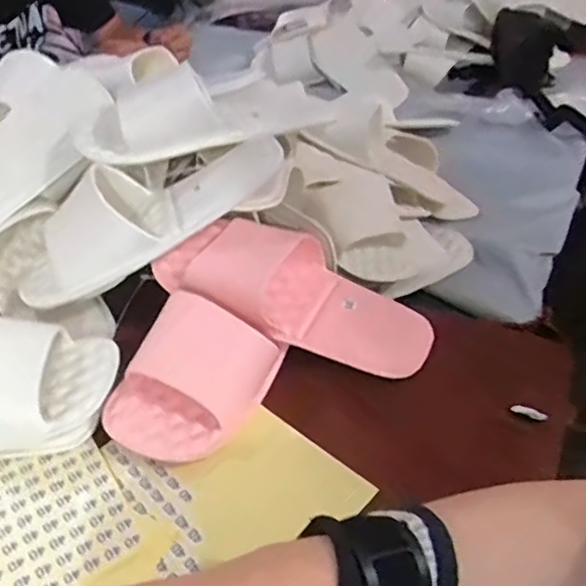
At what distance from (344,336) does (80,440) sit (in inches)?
8.67

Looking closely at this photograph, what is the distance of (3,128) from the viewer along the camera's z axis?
658mm

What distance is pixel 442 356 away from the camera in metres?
0.492

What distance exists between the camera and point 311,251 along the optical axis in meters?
0.532

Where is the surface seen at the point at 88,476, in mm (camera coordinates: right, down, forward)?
(-144, 129, 425)

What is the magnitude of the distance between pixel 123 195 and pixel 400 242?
0.299 meters

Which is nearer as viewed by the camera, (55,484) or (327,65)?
(55,484)

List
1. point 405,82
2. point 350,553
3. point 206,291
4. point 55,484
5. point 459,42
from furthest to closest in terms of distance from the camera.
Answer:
point 459,42 → point 405,82 → point 206,291 → point 55,484 → point 350,553

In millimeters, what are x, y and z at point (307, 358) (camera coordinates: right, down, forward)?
(11, 53, 497)

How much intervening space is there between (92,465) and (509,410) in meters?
0.303

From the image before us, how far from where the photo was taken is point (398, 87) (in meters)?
1.143

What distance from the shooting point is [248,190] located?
53.5 cm

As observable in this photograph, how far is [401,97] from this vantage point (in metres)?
1.160

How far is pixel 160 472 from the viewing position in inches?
16.86

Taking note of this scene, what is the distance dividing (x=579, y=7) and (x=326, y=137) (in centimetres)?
81.6

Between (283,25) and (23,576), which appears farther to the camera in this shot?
(283,25)

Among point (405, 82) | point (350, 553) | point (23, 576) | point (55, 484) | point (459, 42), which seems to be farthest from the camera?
point (459, 42)

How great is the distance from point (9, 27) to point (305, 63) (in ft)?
2.281

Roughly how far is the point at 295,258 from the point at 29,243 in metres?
0.290

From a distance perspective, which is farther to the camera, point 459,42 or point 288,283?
point 459,42

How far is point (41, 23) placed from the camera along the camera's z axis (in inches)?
58.71

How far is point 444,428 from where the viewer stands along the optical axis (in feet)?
1.511

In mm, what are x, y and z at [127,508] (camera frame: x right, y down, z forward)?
(-111, 145, 406)
